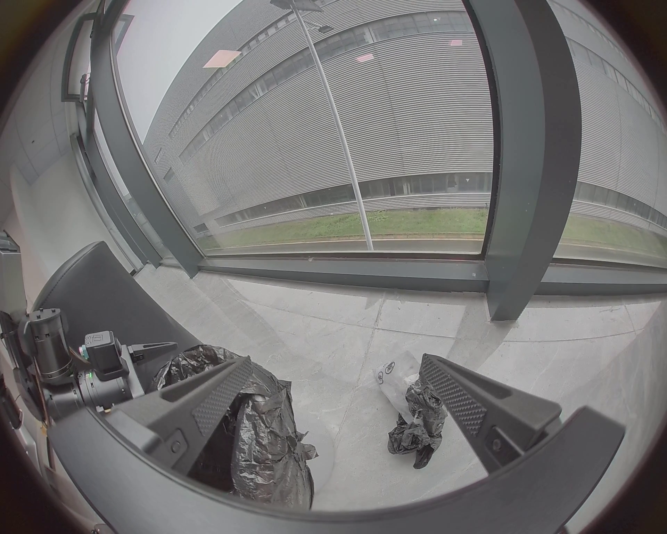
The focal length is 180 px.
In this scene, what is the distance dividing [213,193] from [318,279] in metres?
0.559

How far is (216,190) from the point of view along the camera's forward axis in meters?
0.611

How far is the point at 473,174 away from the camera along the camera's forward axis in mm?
286

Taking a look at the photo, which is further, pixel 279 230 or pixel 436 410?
pixel 279 230

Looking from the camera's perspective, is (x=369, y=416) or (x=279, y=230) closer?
(x=369, y=416)

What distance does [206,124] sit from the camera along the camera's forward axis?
0.423m

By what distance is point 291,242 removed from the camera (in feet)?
2.085

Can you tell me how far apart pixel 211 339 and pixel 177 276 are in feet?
3.128

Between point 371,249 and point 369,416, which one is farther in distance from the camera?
point 371,249

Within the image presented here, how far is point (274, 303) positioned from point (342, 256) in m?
0.265

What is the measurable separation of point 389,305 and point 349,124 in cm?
42.5

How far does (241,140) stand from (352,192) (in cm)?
36.8

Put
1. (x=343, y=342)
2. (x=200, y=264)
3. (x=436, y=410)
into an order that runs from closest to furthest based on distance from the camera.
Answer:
(x=436, y=410) → (x=343, y=342) → (x=200, y=264)

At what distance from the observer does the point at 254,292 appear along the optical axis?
0.643 meters

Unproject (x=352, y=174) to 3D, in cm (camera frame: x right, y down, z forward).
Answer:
(4.9, -22.6, 40.3)

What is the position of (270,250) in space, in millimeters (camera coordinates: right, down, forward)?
(-242, -73, 703)

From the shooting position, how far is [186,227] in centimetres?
88.6

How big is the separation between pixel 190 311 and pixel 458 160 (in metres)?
1.083

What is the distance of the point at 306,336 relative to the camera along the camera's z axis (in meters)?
0.436

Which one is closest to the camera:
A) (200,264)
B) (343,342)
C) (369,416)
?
(369,416)

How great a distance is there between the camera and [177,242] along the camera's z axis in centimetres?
87.5

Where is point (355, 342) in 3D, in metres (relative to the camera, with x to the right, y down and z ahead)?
(0.053, 0.164, 0.387)

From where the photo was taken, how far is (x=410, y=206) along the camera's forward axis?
15.56 inches
